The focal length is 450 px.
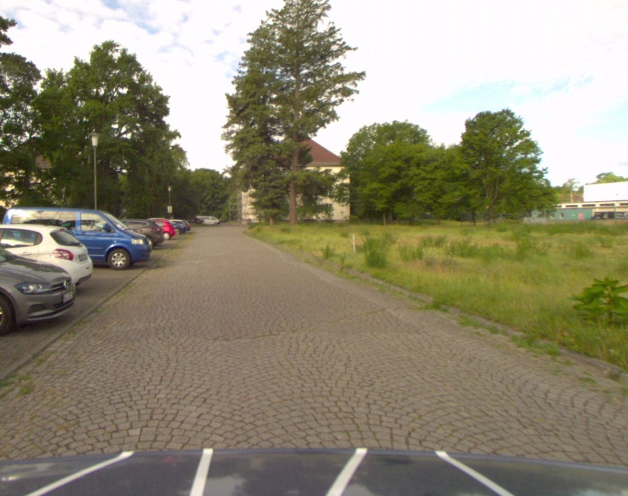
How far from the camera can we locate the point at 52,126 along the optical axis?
185ft

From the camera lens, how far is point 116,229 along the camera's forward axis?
13314 mm

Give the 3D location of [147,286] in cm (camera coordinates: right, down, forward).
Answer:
(-424, 101, 1100)

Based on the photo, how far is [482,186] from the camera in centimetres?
5256

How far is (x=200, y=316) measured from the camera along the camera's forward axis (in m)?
7.61

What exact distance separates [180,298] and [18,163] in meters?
45.9

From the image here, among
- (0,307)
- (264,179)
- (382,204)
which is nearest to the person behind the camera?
(0,307)

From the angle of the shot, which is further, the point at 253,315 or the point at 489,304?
the point at 489,304

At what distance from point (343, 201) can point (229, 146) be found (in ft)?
90.2

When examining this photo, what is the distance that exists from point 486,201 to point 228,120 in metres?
32.2

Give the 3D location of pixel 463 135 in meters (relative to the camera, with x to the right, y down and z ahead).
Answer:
(13.25, -10.61, 46.30)

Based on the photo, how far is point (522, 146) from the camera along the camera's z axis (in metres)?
45.7

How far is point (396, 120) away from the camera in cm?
7965

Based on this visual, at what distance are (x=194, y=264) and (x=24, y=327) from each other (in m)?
10.5

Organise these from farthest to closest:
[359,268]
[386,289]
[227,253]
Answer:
[227,253] > [359,268] > [386,289]

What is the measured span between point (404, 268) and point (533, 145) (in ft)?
127

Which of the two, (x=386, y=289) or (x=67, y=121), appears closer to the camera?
(x=386, y=289)

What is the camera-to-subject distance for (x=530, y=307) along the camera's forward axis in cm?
783

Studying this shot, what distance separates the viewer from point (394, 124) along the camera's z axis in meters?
79.1

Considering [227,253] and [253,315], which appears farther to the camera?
[227,253]

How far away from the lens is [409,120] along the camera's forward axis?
80.8 meters

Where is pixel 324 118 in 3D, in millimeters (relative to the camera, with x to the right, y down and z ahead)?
(849, -14646, 52286)

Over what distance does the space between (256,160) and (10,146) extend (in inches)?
1064
